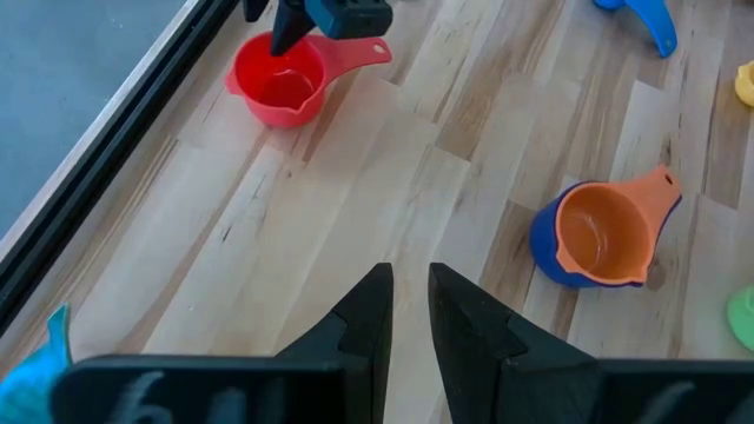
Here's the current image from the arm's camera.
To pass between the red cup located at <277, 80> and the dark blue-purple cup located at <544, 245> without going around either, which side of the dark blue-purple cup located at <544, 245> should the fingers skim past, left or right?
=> Left.
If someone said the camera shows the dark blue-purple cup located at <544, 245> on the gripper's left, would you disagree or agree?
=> Disagree.
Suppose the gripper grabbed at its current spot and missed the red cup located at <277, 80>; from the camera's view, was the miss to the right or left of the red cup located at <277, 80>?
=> Right.
